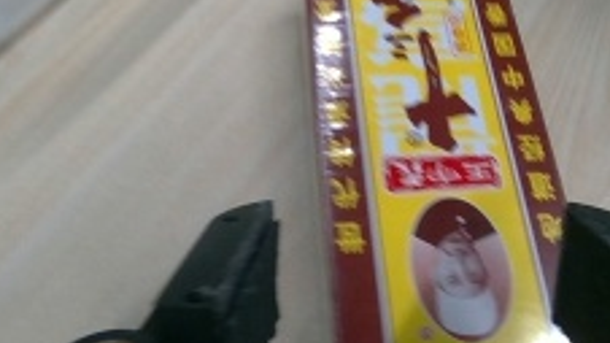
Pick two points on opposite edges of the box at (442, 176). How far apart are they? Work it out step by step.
Actual size ≈ 5.7 cm
Opposite edges: (322, 187), (553, 166)
Size in the image = √((553 - 322)² + (187 - 166)²) = 232 px
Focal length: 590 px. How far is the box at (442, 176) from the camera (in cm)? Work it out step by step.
Depth = focal length × actual size / size in the image = 590 × 5.7 / 232 = 14.5 cm
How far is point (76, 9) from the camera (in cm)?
17.4
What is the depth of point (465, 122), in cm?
14.5
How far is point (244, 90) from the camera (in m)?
0.170
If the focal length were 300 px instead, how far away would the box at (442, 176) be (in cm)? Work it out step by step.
Depth = focal length × actual size / size in the image = 300 × 5.7 / 232 = 7.4 cm
